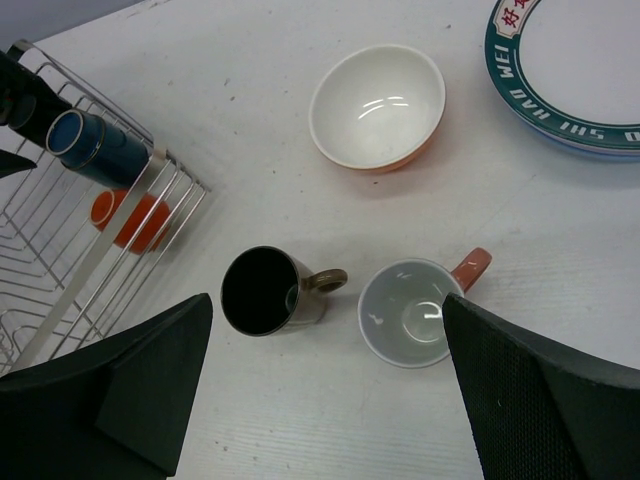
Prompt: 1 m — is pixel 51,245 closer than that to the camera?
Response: Yes

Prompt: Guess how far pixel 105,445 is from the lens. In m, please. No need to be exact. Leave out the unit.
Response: 0.08

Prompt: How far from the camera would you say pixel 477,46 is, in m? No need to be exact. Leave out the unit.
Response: 0.37

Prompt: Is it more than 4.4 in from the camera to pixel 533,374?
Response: No

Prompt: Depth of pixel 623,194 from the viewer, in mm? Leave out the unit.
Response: 294

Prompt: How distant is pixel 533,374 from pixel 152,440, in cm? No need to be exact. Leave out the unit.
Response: 10

